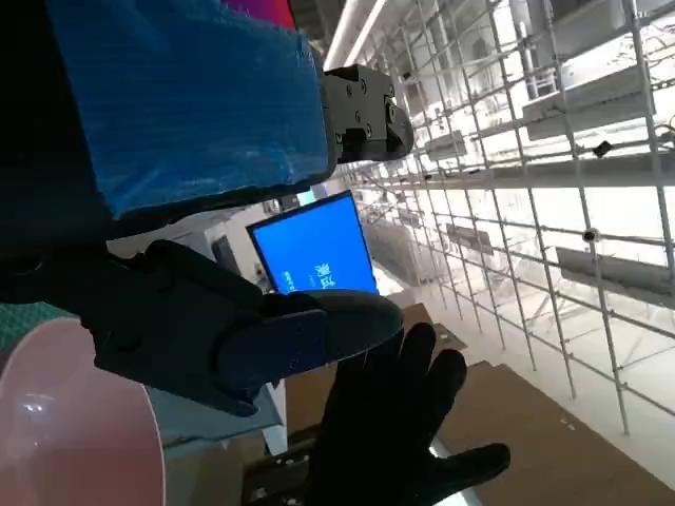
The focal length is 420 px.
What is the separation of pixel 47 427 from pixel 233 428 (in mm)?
883

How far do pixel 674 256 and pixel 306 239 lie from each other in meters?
2.442

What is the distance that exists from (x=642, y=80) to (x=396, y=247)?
379.9 centimetres

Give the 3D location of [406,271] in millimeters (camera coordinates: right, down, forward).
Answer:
(1005, 227, 5929)

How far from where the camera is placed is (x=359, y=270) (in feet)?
4.736

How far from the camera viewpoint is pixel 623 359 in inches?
125.87

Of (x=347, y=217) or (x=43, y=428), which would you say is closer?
(x=43, y=428)

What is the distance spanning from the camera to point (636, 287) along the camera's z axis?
9.500 feet

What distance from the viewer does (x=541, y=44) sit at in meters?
3.023

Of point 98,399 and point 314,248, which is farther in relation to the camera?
point 314,248

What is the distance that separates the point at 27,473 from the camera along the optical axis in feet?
0.869

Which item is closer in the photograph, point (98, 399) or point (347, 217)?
point (98, 399)

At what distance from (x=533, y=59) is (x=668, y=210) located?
4.889 feet

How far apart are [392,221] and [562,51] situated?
329.8 cm

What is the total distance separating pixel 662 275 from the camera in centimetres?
267.8

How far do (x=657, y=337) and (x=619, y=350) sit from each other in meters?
0.348

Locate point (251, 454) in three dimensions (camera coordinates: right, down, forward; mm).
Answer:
(-588, 1384, 2855)

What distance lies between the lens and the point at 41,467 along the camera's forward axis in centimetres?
27.4

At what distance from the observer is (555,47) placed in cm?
287.4

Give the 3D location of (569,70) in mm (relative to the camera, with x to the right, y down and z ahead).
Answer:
(1628, -1299, 2865)

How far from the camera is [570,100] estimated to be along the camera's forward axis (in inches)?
113.72
